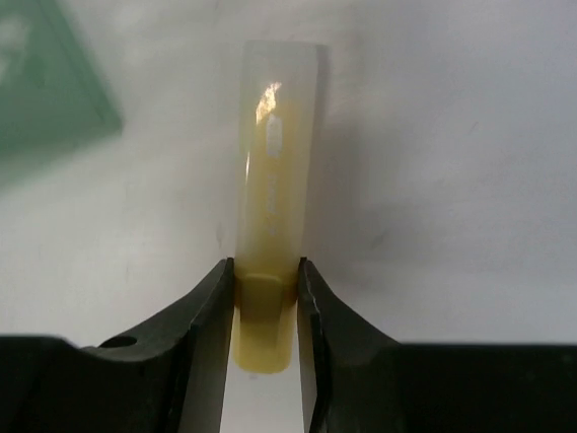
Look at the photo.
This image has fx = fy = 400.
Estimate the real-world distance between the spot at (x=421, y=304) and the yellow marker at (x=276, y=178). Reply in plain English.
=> From the spot at (x=421, y=304) to the yellow marker at (x=276, y=178) it is 7.4 cm.
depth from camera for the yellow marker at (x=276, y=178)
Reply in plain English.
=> From the viewpoint of this photo, the yellow marker at (x=276, y=178) is 13.3 cm away.
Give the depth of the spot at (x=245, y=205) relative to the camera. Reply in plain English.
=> The camera's distance to the spot at (x=245, y=205) comes out to 13.8 cm.
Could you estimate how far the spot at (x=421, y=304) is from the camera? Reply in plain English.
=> The spot at (x=421, y=304) is at a depth of 15.2 cm.
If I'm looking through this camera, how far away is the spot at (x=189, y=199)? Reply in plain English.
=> The range from the camera to the spot at (x=189, y=199) is 15.8 cm.
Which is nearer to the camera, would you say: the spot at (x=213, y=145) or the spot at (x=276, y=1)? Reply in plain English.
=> Of the spot at (x=213, y=145) and the spot at (x=276, y=1), the camera is closer to the spot at (x=276, y=1).
